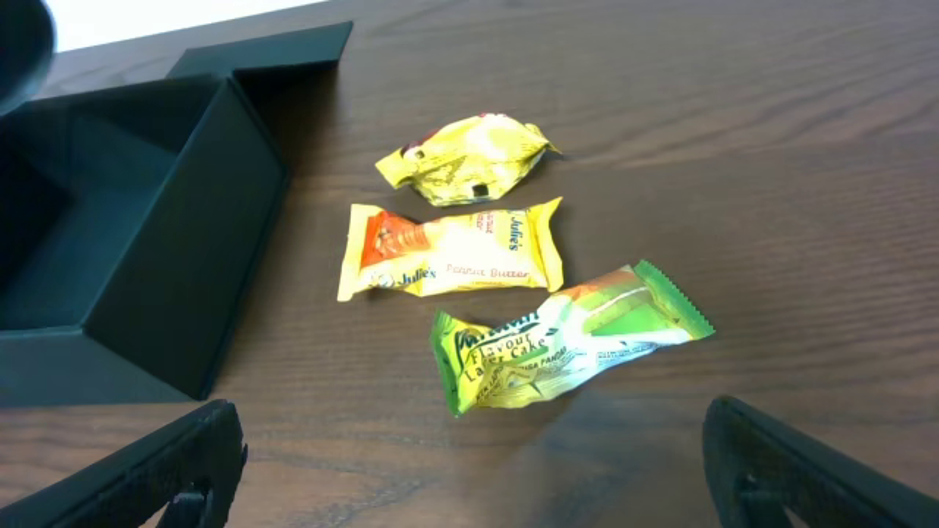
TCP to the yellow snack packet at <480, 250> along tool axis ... 160 mm.
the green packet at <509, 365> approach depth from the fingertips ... 94 mm.
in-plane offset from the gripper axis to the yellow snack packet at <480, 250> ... Right 7 mm, then down 28 mm.
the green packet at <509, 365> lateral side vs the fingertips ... Right.
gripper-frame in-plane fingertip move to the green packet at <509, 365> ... Right 19 mm, then down 53 mm.
